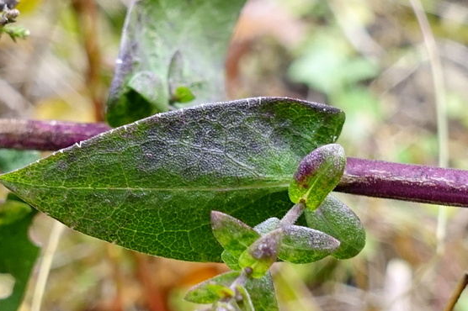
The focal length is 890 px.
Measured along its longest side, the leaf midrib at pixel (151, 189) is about 4.2 centimeters.
